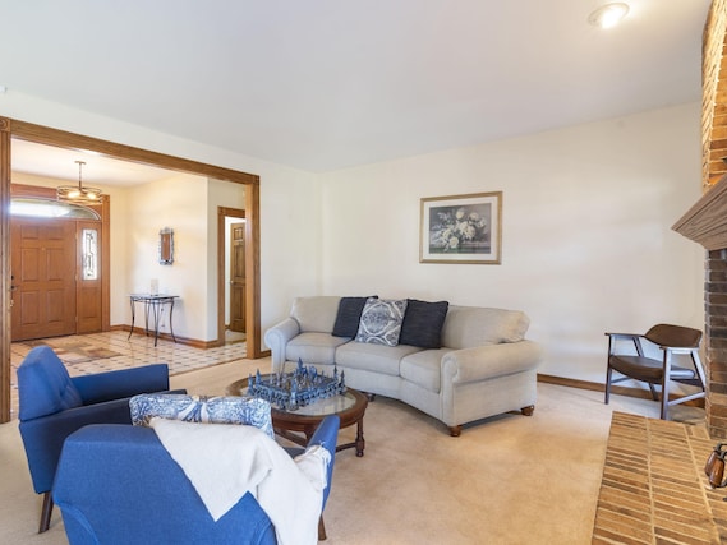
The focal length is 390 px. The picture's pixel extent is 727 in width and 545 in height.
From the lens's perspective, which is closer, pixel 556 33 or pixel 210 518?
pixel 210 518

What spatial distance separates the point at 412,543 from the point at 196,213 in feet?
18.1

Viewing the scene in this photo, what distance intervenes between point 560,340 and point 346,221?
124 inches

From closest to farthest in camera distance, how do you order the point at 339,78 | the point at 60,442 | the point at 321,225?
the point at 60,442 → the point at 339,78 → the point at 321,225

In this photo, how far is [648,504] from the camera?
1.51m

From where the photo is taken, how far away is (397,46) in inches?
94.5

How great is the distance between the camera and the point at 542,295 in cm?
400

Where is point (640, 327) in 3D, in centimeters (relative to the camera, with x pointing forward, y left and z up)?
(347, -253, -50)

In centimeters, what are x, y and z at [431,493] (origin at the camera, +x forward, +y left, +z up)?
(208, -37, -118)

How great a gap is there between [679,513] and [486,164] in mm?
3617

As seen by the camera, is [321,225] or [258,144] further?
[321,225]

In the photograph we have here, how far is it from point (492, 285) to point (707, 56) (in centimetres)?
261

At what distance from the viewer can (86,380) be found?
88.6 inches

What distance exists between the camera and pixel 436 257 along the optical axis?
4.74 m

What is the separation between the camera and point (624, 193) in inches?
140

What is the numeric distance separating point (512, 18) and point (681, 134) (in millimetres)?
2256

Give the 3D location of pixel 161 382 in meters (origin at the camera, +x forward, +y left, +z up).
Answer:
(2.48, 1.25, -0.69)

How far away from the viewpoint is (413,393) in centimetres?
310

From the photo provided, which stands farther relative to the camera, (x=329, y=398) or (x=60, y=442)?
(x=329, y=398)

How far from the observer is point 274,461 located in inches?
42.7

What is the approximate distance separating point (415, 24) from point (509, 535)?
2642mm

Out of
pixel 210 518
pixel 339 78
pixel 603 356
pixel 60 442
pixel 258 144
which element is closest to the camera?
pixel 210 518

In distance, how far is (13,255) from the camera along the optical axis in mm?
6260
